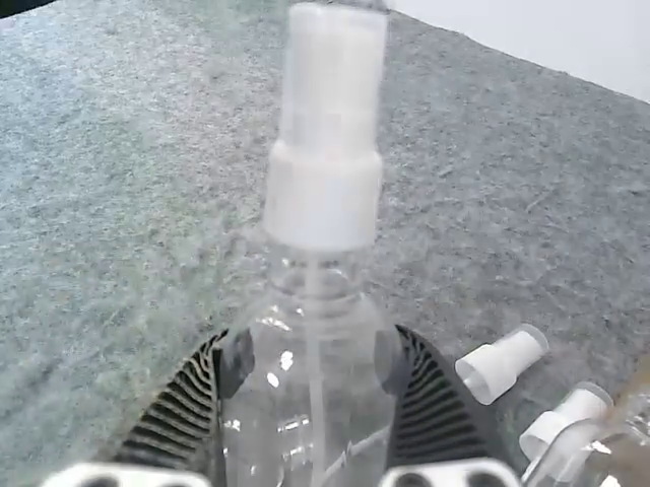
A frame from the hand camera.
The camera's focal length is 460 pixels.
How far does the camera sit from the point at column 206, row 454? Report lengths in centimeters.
8.5
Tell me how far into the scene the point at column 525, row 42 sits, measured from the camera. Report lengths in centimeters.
42.1
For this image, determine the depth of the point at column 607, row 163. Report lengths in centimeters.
32.6
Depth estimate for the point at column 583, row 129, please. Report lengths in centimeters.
34.9
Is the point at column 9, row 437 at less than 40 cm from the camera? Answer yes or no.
yes
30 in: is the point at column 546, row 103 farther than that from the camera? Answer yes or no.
no
